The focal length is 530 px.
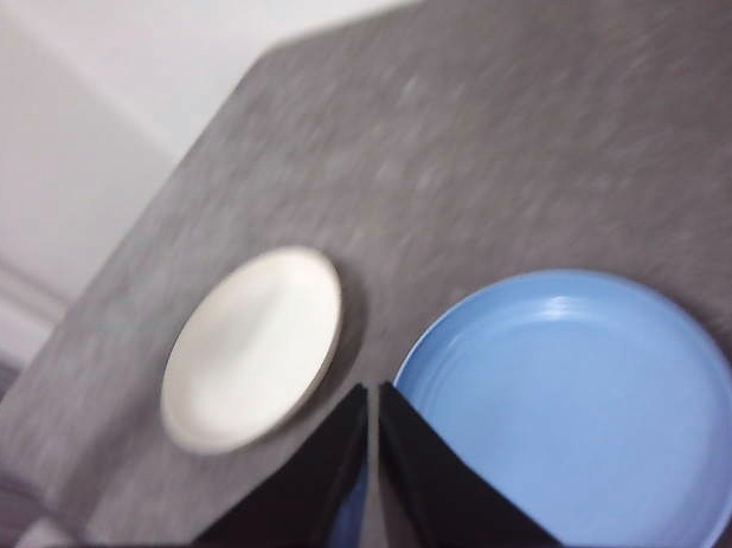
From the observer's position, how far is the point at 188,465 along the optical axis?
469mm

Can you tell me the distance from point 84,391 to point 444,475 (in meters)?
0.647

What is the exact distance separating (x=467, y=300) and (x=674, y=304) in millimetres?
128

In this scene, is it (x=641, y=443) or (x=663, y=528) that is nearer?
(x=663, y=528)

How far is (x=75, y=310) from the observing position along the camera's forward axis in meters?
0.755

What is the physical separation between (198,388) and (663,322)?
39.2 centimetres

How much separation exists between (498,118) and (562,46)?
0.322ft

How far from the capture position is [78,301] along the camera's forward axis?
0.769 meters

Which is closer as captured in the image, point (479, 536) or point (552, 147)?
point (479, 536)

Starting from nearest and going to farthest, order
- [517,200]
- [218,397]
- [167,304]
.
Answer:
1. [517,200]
2. [218,397]
3. [167,304]

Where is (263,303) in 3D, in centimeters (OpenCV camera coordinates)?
(-10.3, 3.0, 53.5)

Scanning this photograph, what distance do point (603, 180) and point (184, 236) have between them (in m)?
0.522

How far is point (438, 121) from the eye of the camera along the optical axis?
1.830 ft

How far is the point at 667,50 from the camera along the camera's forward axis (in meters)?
0.445

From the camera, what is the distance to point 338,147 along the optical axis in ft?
2.086

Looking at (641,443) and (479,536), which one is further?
(641,443)

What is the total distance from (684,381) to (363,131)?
17.29 inches

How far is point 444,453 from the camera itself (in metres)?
0.088

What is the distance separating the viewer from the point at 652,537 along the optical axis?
0.868 ft

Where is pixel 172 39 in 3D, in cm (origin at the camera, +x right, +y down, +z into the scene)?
(-35.0, -42.5, 97.4)

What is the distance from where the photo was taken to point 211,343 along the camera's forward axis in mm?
541

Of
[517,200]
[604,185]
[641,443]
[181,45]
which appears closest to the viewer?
[641,443]

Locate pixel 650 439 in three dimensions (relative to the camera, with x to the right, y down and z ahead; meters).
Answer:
(0.155, 0.090, 0.291)
